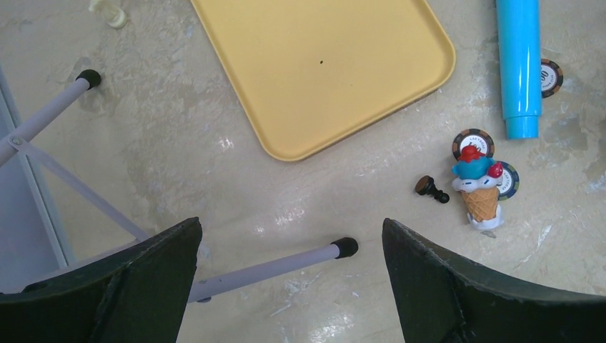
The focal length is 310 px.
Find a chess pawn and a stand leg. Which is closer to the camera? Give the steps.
Chess pawn: at (430, 189), depth ≈ 30.2 cm
Stand leg: at (271, 266), depth ≈ 24.7 cm
Depths: 24.7 < 30.2
Answer: stand leg
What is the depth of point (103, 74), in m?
0.38
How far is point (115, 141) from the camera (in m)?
0.37
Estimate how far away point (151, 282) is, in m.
0.10
